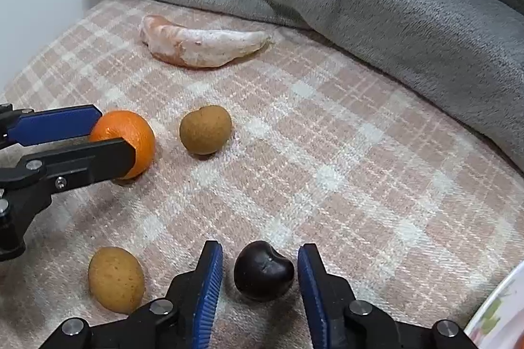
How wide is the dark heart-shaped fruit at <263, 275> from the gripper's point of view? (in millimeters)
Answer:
Probably around 24 mm.
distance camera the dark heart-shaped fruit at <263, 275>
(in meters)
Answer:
Maybe 0.110 m.
